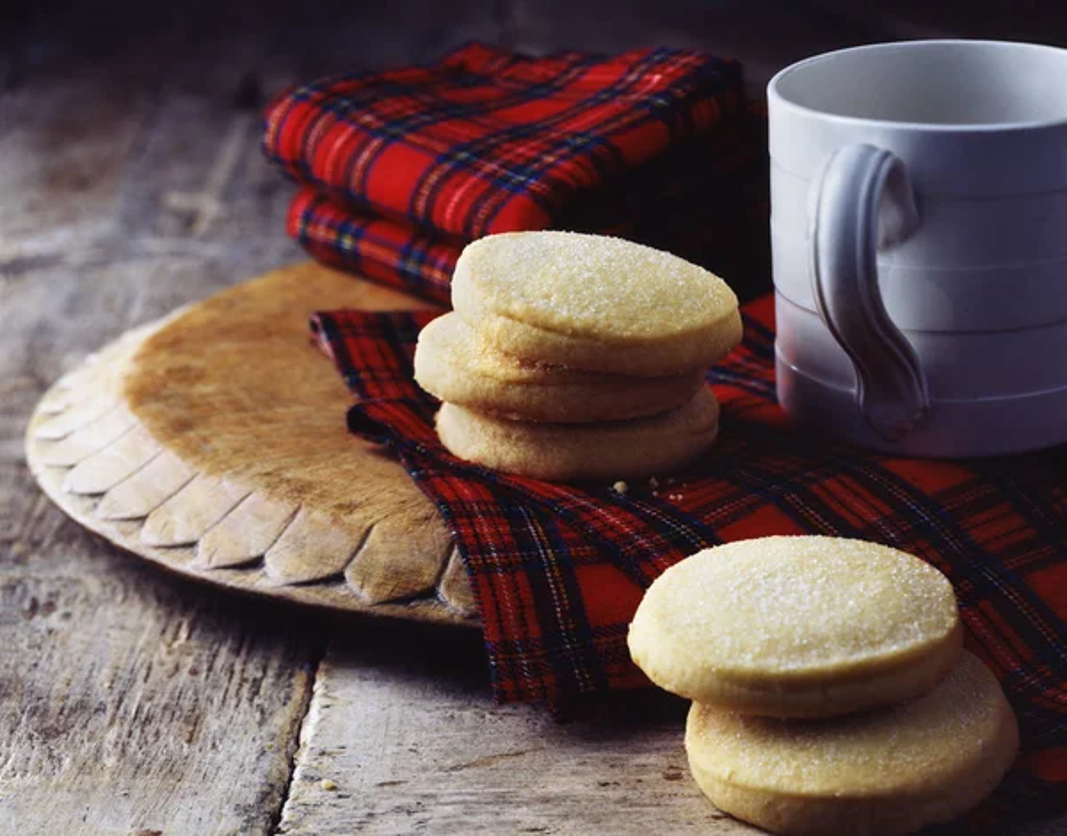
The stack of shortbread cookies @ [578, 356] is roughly 7.1 cm across.
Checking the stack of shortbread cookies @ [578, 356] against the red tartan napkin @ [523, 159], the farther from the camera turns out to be the red tartan napkin.
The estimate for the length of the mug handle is 6.2 cm.
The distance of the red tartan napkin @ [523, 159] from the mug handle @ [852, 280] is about 15.1 cm.
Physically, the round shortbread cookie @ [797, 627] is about 6.3 cm in length.
